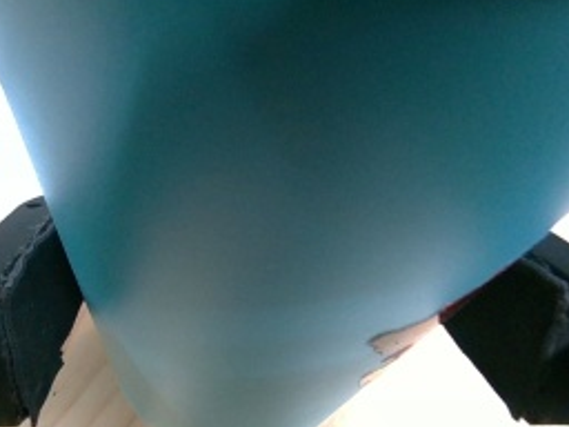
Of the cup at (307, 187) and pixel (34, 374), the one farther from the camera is pixel (34, 374).
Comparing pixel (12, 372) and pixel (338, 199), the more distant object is pixel (12, 372).
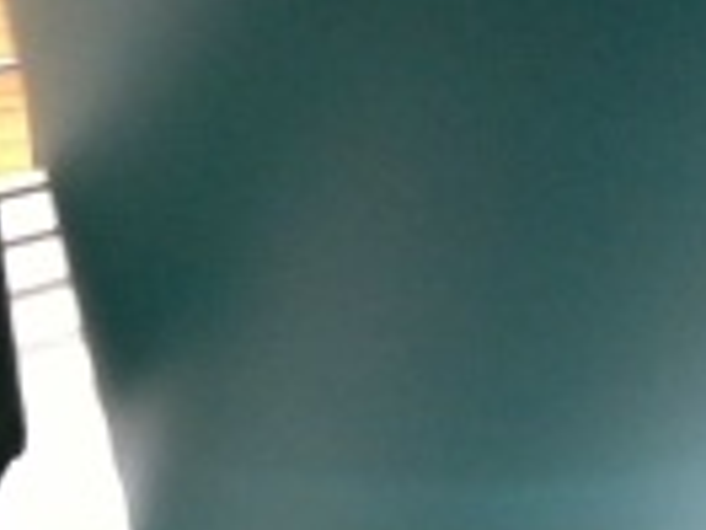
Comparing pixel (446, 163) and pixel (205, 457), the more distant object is pixel (205, 457).
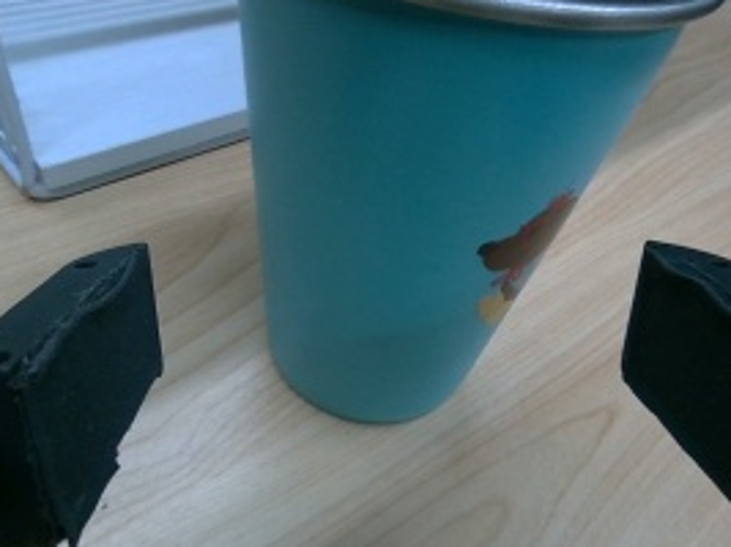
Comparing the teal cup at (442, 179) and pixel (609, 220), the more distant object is pixel (609, 220).
